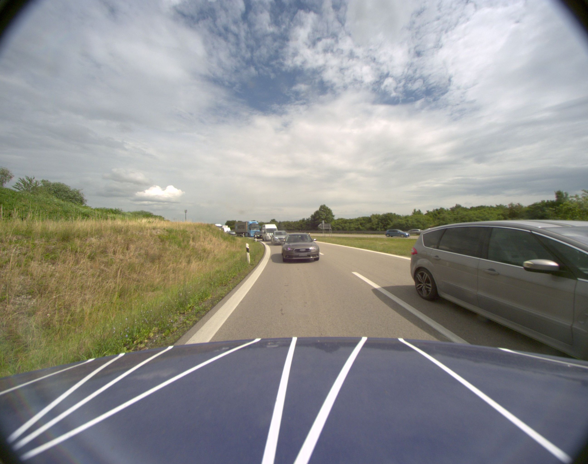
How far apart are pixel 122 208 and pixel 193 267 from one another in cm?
3714

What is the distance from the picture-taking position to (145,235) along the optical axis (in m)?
11.1

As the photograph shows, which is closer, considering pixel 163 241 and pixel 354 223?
pixel 163 241

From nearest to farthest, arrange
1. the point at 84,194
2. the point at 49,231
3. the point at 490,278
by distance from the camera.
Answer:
the point at 490,278, the point at 49,231, the point at 84,194

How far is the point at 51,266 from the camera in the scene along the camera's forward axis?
5.85 m

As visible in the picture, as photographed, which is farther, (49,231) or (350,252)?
(350,252)

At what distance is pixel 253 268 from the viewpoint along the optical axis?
9829mm

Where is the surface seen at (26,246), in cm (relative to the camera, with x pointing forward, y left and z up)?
(621, 807, -36)

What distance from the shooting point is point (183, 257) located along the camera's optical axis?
450 inches

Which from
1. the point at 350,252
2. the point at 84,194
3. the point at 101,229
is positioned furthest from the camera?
the point at 84,194

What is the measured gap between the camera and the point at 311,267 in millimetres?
9537

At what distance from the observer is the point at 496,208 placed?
197 ft

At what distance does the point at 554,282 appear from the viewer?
2.39m

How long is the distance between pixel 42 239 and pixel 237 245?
56.8 ft

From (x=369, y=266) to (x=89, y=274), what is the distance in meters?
10.1

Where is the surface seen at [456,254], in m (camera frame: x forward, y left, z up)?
(4.09, -3.19, -0.41)

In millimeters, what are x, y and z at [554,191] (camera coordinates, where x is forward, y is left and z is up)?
(42850, -53887, 8850)

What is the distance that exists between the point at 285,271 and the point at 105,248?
23.2 feet

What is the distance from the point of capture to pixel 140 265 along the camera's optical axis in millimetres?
8423

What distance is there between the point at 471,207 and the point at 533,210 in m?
23.0

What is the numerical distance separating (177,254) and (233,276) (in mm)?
5559

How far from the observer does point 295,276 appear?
7581mm

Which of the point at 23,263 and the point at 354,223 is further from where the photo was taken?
the point at 354,223
